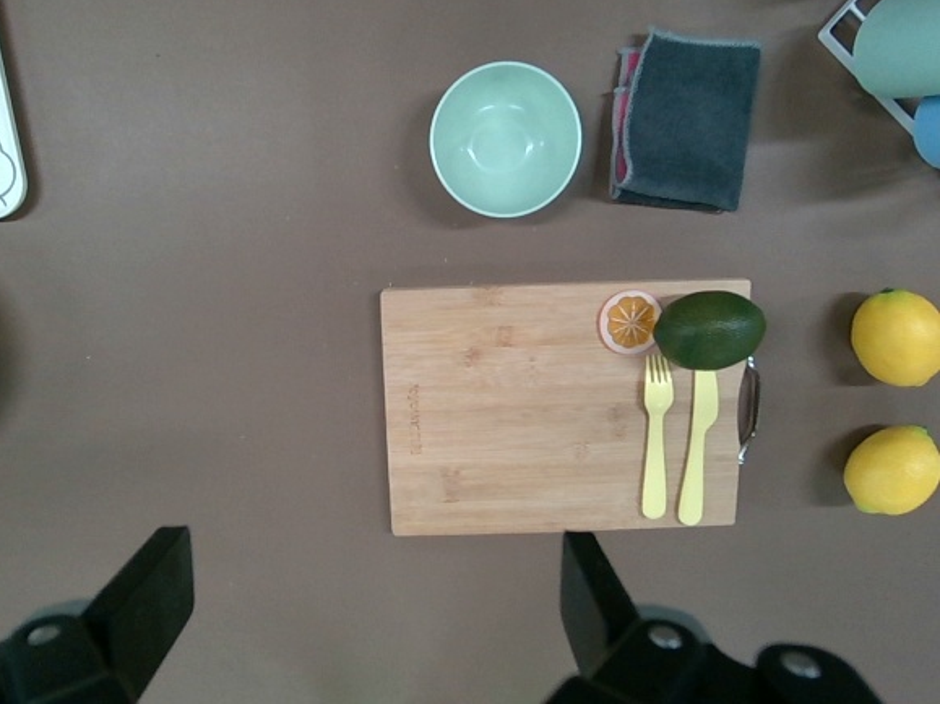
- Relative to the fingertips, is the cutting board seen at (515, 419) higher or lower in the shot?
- Higher
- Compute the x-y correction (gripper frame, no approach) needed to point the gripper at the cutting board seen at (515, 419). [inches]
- Right 3.9 in, then down 3.3 in
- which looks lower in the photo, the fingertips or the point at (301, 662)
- The point at (301, 662)
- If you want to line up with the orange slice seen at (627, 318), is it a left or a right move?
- Right
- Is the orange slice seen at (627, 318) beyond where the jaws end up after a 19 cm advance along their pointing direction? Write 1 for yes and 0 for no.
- 1
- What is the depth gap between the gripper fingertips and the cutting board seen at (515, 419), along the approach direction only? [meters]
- 0.409 m
